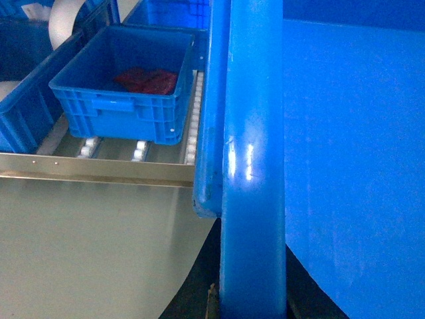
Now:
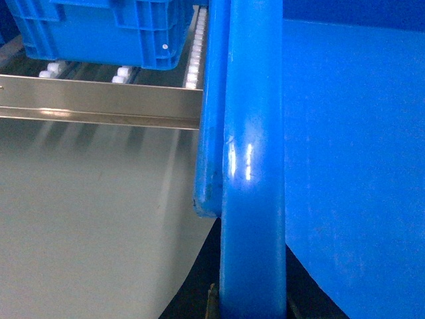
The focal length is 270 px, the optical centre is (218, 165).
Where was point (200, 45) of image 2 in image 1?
[198, 114]
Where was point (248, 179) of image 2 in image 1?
moved
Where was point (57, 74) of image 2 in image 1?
[92, 147]
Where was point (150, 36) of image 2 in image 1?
[161, 125]
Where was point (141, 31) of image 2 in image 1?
[155, 122]
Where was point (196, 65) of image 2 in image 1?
[194, 135]
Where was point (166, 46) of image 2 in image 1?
[173, 130]
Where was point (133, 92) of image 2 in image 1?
[147, 166]
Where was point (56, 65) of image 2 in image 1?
[92, 140]
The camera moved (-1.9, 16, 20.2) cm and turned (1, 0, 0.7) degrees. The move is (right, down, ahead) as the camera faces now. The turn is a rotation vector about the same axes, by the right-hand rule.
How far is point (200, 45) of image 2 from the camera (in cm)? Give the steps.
Match in image 1: (198, 114)
Lens distortion: small
Without the rotation = (198, 114) rotated by (-1, 0, -0.7) degrees = (197, 119)
Shift in y = 119 - 45 = 74 px
Pixels from centre = 119 - 165 = -46 px
Depth = (focal length · move down - pixels from centre · move ahead) / shift = (270 · 16 - (-46) · 20.2) / 74 = (4320 - (-929.2)) / 74 = 5249.2 / 74 = 70.9 cm
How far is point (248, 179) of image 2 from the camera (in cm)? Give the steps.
Match in image 1: it moved, so can't triangulate
Depth ≈ 6.8 cm
